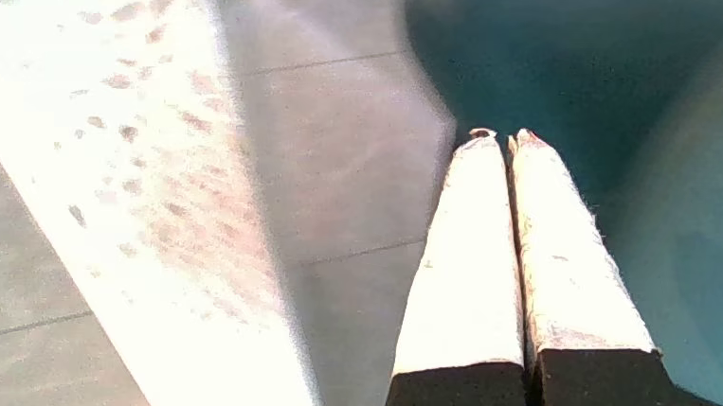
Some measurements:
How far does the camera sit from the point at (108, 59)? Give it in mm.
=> 100 mm
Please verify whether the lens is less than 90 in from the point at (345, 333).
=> Yes
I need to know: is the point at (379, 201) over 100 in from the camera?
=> No
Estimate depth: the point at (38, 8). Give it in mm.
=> 93 mm
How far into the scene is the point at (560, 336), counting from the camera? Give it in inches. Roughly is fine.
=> 3 in
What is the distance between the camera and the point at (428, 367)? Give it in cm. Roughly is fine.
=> 8 cm
